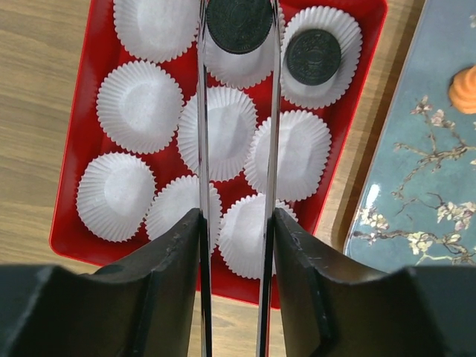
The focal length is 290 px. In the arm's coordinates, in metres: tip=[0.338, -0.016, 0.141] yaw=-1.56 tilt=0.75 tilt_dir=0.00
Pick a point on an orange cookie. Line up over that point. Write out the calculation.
Orange cookie: at (462, 93)
Going straight down, the gripper lands at: (238, 184)
Gap right in the image ≈ 0.198 m
Gap up in the image ≈ 0.079 m
Image right, in the arm's axes = (cos(yaw), sin(yaw)) = (cos(-1.56), sin(-1.56)) = (0.011, -1.000)
Image up, in the arm's axes = (-sin(yaw), cos(yaw)) = (1.000, 0.011)
Move = gap right × image right + gap up × image up = 0.198 × (0.011, -1.000) + 0.079 × (1.000, 0.011) = (0.081, -0.197) m
Goal = tip + move = (0.338, -0.016) + (0.081, -0.197) = (0.419, -0.213) m
Distance to move = √(0.081² + (-0.197)²) = 0.213 m
Lined up already (within 0.02 m)? 0.213 ≥ 0.02, so no
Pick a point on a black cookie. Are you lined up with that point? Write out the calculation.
Black cookie: at (313, 55)
Going straight down, the gripper lands at: (238, 184)
Gap right in the image ≈ 0.065 m
Gap up in the image ≈ 0.110 m
Image right, in the arm's axes = (cos(yaw), sin(yaw)) = (cos(-1.56), sin(-1.56)) = (0.011, -1.000)
Image up, in the arm's axes = (-sin(yaw), cos(yaw)) = (1.000, 0.011)
Move = gap right × image right + gap up × image up = 0.065 × (0.011, -1.000) + 0.110 × (1.000, 0.011) = (0.111, -0.064) m
Goal = tip + move = (0.338, -0.016) + (0.111, -0.064) = (0.449, -0.080) m
Distance to move = √(0.111² + (-0.064)²) = 0.128 m
Lined up (within 0.02 m)? 0.128 ≥ 0.02, so no
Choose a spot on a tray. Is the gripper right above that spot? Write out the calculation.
Tray: at (71, 241)
Going straight down, the gripper lands at: (238, 184)
Gap right in the image ≈ -0.139 m
Gap up in the image ≈ -0.042 m
Image right, in the arm's axes = (cos(yaw), sin(yaw)) = (cos(-1.56), sin(-1.56)) = (0.011, -1.000)
Image up, in the arm's axes = (-sin(yaw), cos(yaw)) = (1.000, 0.011)
Move = gap right × image right + gap up × image up = -0.139 × (0.011, -1.000) + (-0.042) × (1.000, 0.011) = (-0.044, 0.139) m
Goal = tip + move = (0.338, -0.016) + (-0.044, 0.139) = (0.294, 0.123) m
Distance to move = √((-0.044)² + 0.139²) = 0.146 m
Lined up (within 0.02 m)? 0.146 ≥ 0.02, so no
